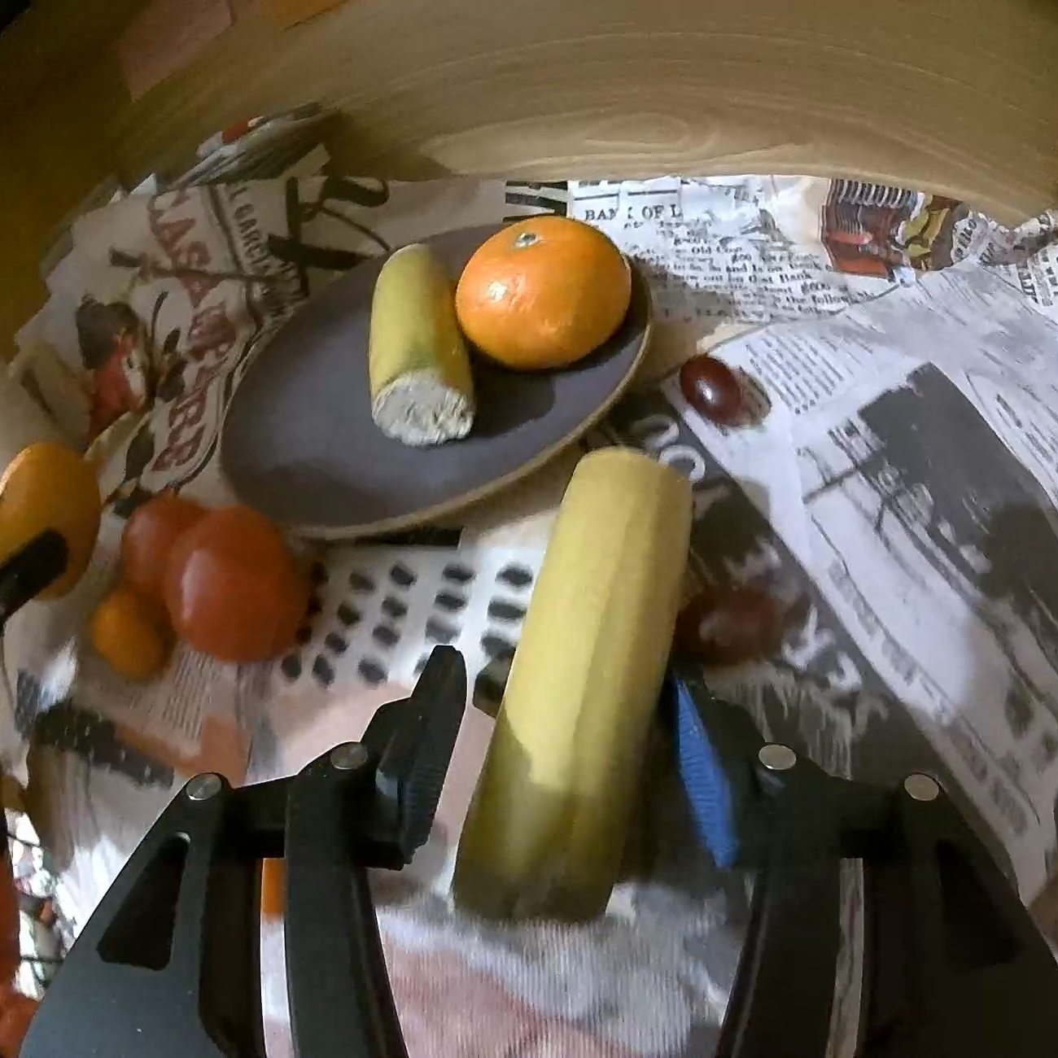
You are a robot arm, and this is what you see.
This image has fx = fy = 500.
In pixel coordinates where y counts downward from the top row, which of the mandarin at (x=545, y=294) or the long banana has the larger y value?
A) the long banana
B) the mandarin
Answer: A
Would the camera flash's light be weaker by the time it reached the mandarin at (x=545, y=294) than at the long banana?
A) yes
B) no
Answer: A
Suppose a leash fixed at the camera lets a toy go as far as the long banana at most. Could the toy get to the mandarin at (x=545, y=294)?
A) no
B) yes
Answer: A
